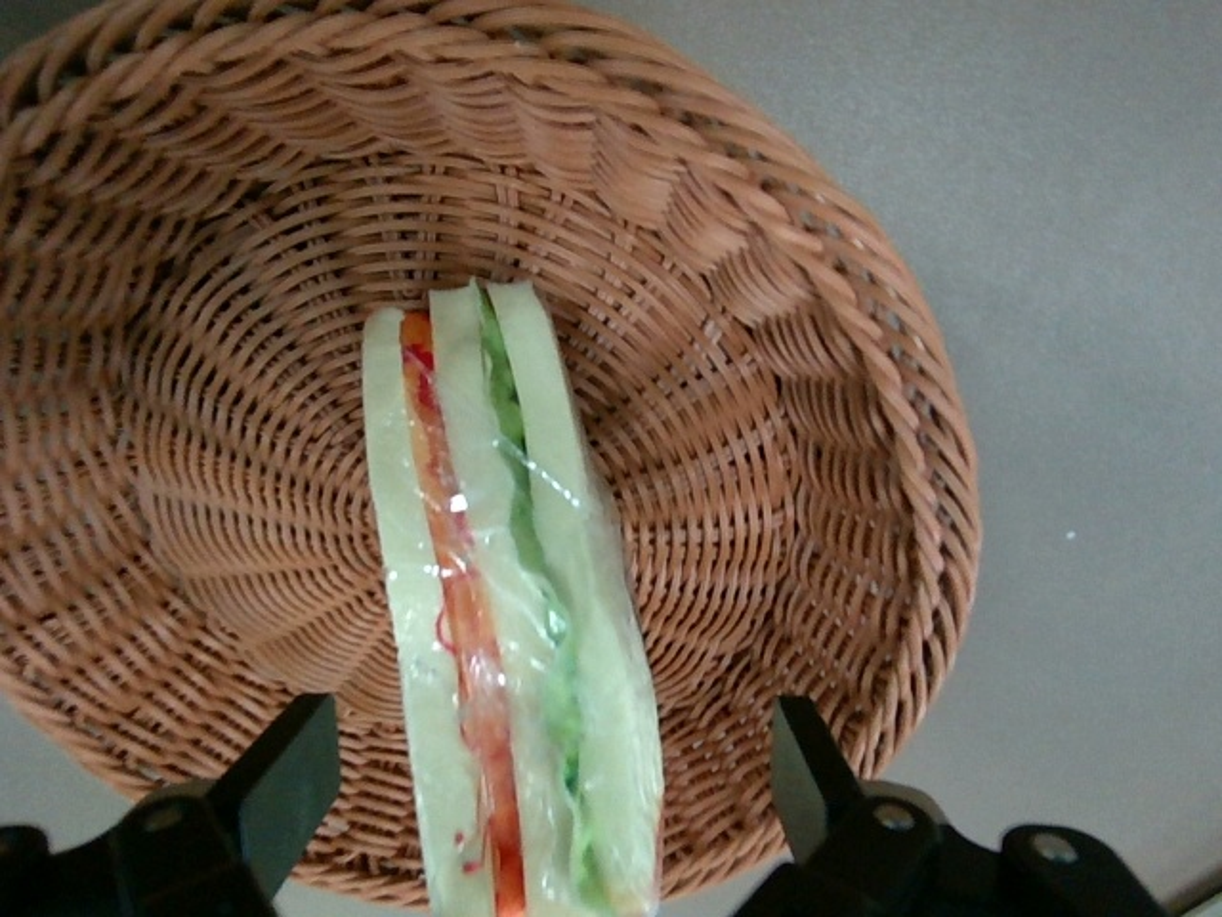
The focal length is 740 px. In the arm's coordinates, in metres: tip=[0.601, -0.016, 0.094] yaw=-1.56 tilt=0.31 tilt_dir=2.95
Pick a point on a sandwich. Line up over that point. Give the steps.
Sandwich: pixel (506, 612)
Going straight down, the gripper lands at: (561, 705)
Error right in the image ≈ -0.012 m
Error up in the image ≈ 0.021 m
Image right, in the arm's axes = (cos(yaw), sin(yaw)) = (cos(-1.56), sin(-1.56)) = (0.011, -1.000)
Image up, in the arm's axes = (-sin(yaw), cos(yaw)) = (1.000, 0.011)
Move = error right * image right + error up * image up = -0.012 * (0.011, -1.000) + 0.021 * (1.000, 0.011) = (0.021, 0.012) m
Target = tip + move = (0.601, -0.016) + (0.021, 0.012) = (0.622, -0.004) m
Length of the move = sqrt(0.021^2 + 0.012^2) = 0.024 m
Lined up before the move (within 0.02 m)? 0.024 >= 0.02, so no
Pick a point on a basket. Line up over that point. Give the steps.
Basket: pixel (764, 383)
Going straight down, the gripper lands at: (561, 705)
Error right in the image ≈ 0.050 m
Error up in the image ≈ 0.045 m
Image right, in the arm's axes = (cos(yaw), sin(yaw)) = (cos(-1.56), sin(-1.56)) = (0.011, -1.000)
Image up, in the arm's axes = (-sin(yaw), cos(yaw)) = (1.000, 0.011)
Move = error right * image right + error up * image up = 0.050 * (0.011, -1.000) + 0.045 * (1.000, 0.011) = (0.046, -0.050) m
Target = tip + move = (0.601, -0.016) + (0.046, -0.050) = (0.647, -0.066) m
Length of the move = sqrt(0.046^2 + (-0.050)^2) = 0.068 m
Lined up before the move (within 0.02 m)? 0.068 >= 0.02, so no
